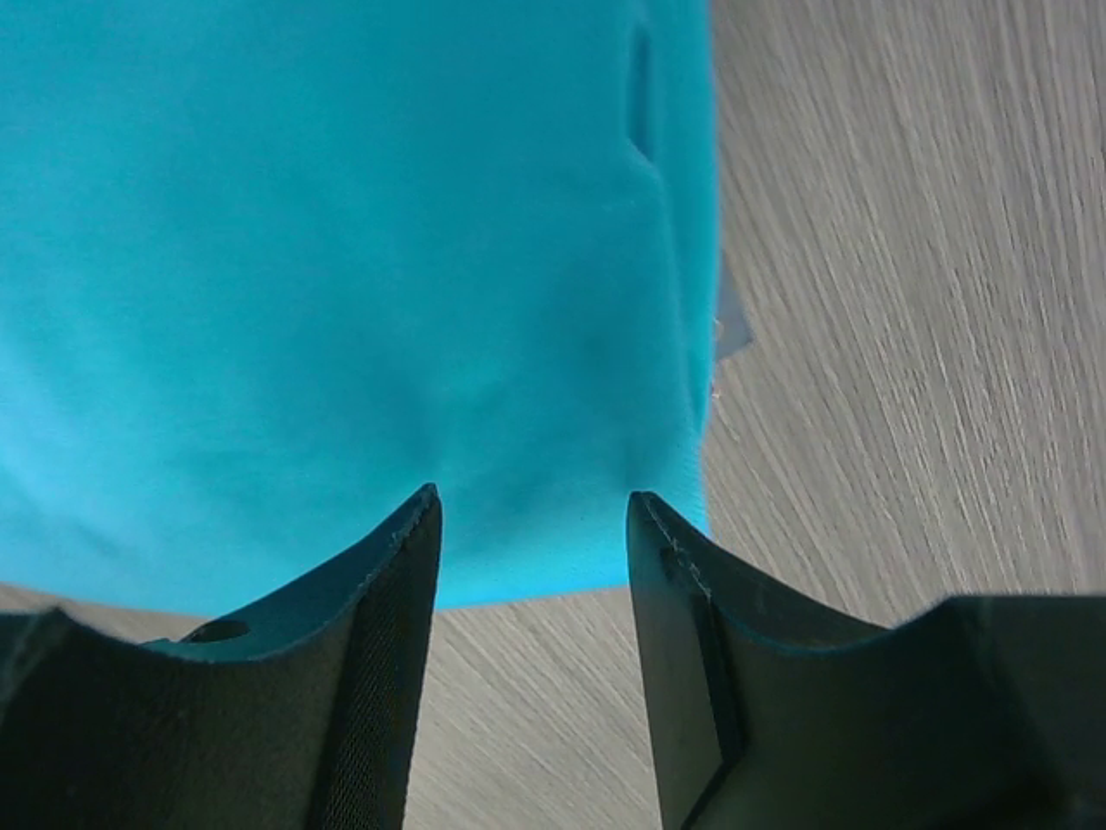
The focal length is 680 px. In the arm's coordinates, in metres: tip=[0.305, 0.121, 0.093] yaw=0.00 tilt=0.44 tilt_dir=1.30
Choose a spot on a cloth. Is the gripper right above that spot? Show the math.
Cloth: at (339, 255)
Where the gripper would land: (523, 427)
Error right in the image ≈ -0.044 m
Error up in the image ≈ 0.046 m
Image right, in the arm's axes = (cos(yaw), sin(yaw)) = (cos(0.00), sin(0.00)) = (1.000, 0.000)
Image up, in the arm's axes = (-sin(yaw), cos(yaw)) = (0.000, 1.000)
Move = error right × image right + error up × image up = -0.044 × (1.000, 0.000) + 0.046 × (0.000, 1.000) = (-0.044, 0.046) m
Target = tip + move = (0.305, 0.121) + (-0.044, 0.046) = (0.261, 0.167) m
Distance to move = √((-0.044)² + 0.046²) = 0.064 m
Lined up (within 0.02 m)? 0.064 ≥ 0.02, so no
